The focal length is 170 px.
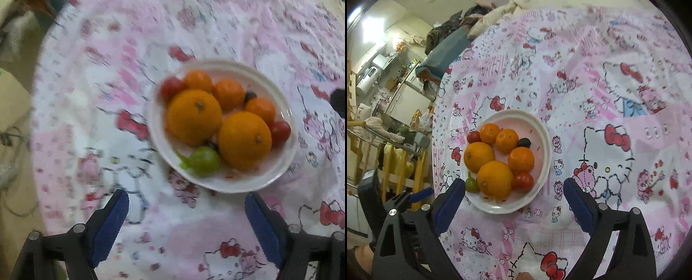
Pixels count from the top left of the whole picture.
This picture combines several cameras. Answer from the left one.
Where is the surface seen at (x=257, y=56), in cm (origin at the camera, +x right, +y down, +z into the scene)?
(15.4, -15.8, 27.2)

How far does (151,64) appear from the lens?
10.34 inches

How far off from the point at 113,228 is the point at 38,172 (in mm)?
215

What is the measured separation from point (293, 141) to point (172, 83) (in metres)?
0.172

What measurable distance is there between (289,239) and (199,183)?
114mm

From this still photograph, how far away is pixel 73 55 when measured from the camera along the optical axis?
0.261m

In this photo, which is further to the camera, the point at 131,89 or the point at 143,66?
the point at 143,66

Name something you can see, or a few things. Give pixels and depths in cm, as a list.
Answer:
- red tomato (280, 132): 18.3 cm
- green tomato (204, 160): 17.1 cm
- large orange (245, 140): 16.3 cm
- white plate (287, 160): 17.7 cm

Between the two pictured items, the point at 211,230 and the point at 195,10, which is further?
the point at 195,10

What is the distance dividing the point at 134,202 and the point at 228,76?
0.712 feet

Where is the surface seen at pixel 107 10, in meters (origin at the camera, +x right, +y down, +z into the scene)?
(-0.155, -0.294, 0.297)

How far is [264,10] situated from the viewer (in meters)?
0.339

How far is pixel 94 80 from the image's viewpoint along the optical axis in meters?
0.225

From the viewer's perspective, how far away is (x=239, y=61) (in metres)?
0.266

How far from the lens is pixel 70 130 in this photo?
213 mm

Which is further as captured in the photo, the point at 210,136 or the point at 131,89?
the point at 131,89

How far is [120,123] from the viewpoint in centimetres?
19.9

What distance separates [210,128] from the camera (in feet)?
0.600
